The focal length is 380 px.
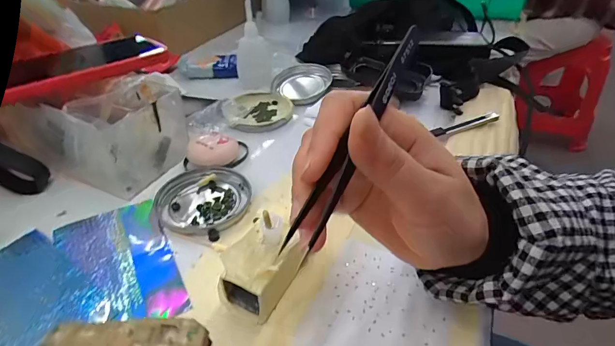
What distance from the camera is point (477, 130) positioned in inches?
16.17

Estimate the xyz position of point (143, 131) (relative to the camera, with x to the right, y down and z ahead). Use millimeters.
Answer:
(-142, -36, 328)

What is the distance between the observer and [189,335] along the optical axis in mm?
142

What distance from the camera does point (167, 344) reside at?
0.142 m

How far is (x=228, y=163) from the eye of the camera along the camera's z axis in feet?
1.192

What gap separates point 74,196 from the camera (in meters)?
0.331

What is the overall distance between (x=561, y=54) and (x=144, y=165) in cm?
180.5

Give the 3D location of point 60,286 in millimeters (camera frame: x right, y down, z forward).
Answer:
(-171, 78, 261)

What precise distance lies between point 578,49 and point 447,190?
1.859 meters

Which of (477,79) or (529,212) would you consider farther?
(477,79)

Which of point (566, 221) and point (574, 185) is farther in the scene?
point (574, 185)

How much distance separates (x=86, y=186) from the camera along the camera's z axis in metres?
0.342

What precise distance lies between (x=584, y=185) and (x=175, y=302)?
0.300 metres

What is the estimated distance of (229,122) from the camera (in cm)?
41.9

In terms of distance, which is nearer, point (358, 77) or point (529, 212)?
point (529, 212)

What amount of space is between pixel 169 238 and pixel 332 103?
0.623 ft

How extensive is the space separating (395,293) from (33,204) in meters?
0.309

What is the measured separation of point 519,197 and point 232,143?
25.4 cm

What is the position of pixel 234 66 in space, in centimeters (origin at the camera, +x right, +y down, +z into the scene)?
(-10.0, -14.6, 51.7)

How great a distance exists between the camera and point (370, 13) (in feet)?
2.105

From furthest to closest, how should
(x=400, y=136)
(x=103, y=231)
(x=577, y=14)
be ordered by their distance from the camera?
(x=577, y=14) > (x=103, y=231) > (x=400, y=136)

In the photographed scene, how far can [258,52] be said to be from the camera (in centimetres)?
50.5

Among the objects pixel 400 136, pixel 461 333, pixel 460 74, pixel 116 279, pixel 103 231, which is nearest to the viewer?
pixel 400 136
